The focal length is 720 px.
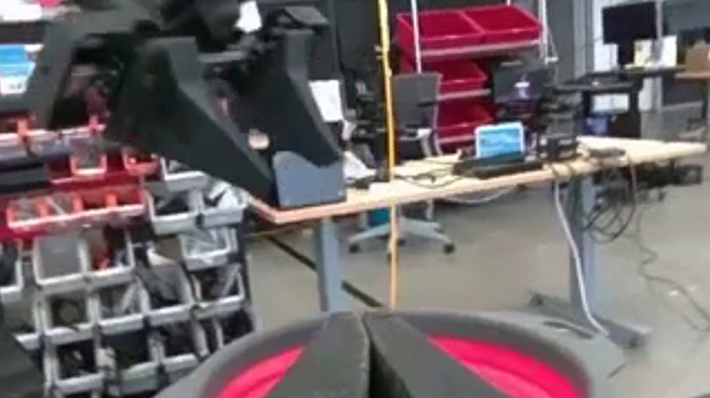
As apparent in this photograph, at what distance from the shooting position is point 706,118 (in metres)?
6.177

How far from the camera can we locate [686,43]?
5.904 m

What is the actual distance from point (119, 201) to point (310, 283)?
1707mm

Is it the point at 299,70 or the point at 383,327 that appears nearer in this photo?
the point at 383,327

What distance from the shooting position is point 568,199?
306.7 cm

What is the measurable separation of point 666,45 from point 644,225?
1.549 m

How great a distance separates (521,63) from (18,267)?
4.152 m

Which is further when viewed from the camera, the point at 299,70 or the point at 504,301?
the point at 504,301

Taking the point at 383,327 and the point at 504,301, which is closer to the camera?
the point at 383,327

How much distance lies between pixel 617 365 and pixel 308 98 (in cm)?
20.7

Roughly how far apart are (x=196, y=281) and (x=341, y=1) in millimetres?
3416

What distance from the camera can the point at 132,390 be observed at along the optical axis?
2323mm

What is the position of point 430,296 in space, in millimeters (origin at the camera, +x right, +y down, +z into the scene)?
(380, 508, 3748)

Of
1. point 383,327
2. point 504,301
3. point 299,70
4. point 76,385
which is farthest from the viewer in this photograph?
point 504,301

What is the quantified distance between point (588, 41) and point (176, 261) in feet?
14.479

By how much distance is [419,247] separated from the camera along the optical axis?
182.48 inches

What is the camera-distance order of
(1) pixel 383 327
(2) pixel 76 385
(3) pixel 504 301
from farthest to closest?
(3) pixel 504 301 > (2) pixel 76 385 > (1) pixel 383 327

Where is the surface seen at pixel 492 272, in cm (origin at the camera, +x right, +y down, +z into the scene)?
(74.5, 40.6, 401.6)

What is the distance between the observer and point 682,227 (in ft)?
15.013

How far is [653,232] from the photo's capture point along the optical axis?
451.9 cm

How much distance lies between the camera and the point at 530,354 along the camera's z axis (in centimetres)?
39.8

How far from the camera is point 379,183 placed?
2.663m

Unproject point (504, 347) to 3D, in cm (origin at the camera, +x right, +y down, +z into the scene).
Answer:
(8.4, 8.5, 41.5)
